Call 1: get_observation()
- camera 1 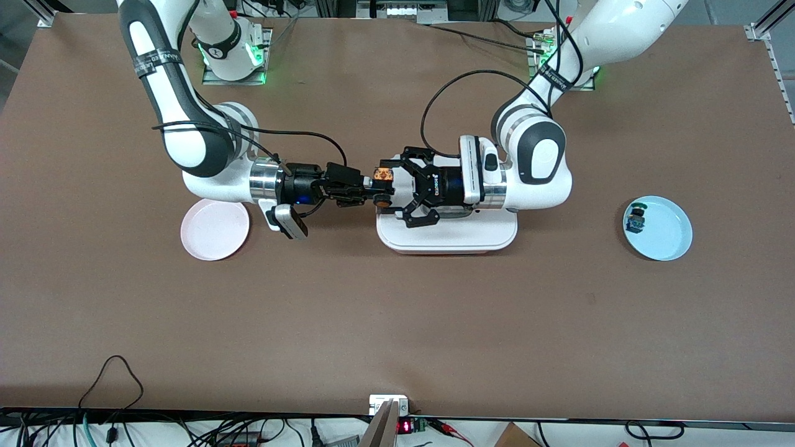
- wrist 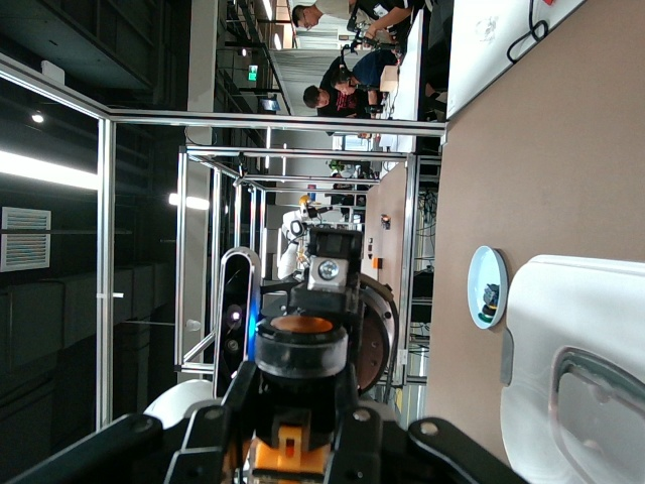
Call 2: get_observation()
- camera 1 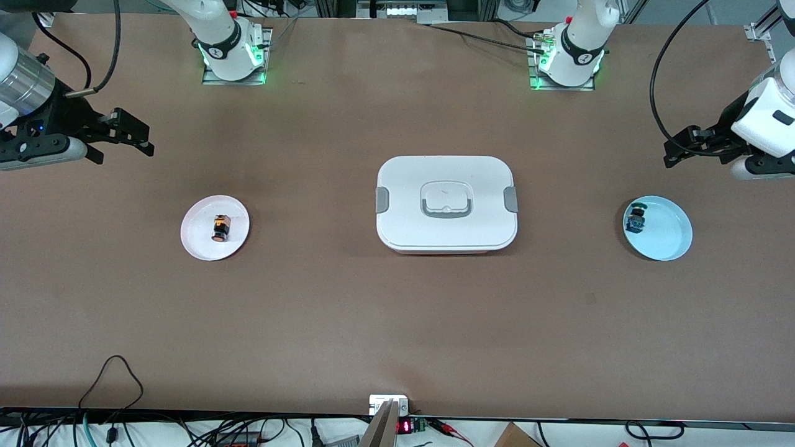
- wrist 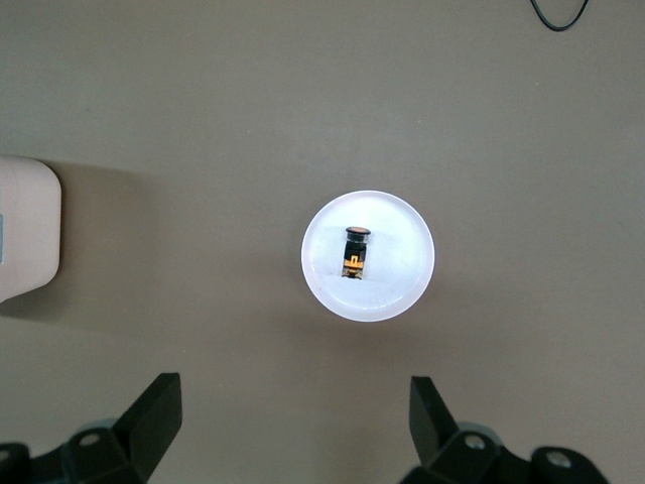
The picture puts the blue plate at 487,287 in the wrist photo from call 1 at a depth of 0.856 m.
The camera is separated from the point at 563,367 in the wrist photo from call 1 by 0.327 m.
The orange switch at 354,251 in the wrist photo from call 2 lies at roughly 0.535 m from the camera.
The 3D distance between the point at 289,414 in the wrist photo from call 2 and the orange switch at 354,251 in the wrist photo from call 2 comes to 0.280 m.
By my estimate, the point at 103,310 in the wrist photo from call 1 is 1.370 m from the camera.
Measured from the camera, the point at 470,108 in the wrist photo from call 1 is 1.060 m away.
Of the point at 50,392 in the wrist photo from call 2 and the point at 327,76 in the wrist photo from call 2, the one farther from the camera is the point at 50,392 in the wrist photo from call 2.
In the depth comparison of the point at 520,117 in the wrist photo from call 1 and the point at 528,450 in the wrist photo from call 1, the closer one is the point at 528,450 in the wrist photo from call 1.
